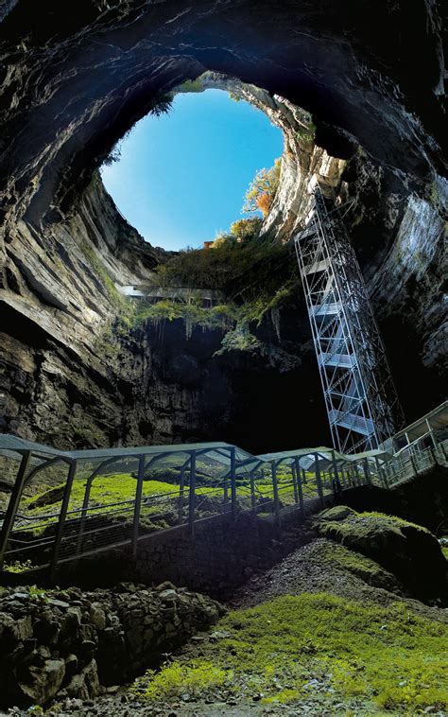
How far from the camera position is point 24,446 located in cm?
616

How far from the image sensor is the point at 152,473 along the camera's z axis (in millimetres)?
16172

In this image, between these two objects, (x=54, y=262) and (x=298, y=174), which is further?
(x=298, y=174)

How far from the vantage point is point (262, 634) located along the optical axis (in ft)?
20.6

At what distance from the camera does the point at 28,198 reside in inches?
545

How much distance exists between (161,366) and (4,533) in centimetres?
1817

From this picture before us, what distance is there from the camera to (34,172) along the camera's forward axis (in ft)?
40.9

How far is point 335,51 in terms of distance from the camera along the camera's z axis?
9227 millimetres

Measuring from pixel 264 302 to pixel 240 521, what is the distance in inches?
707

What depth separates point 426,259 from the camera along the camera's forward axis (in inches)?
637

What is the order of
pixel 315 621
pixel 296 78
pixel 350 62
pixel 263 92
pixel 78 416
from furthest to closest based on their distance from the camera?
pixel 263 92, pixel 78 416, pixel 296 78, pixel 350 62, pixel 315 621

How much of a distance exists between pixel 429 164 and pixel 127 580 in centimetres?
1273

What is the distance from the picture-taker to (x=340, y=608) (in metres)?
6.96

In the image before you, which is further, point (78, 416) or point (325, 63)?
point (78, 416)

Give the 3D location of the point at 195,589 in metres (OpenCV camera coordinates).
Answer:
(-0.62, 4.97, 7.64)

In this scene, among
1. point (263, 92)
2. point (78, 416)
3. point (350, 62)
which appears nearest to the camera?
point (350, 62)

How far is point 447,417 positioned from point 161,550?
12063 millimetres

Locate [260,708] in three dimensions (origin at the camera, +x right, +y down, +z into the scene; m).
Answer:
(0.44, 4.24, 4.31)

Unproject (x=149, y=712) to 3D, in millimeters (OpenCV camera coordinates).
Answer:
(-883, 4215, 4227)

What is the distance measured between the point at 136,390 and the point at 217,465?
985cm

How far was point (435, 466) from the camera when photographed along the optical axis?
12.8 meters

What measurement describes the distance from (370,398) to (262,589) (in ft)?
43.1

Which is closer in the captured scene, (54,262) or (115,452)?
(115,452)
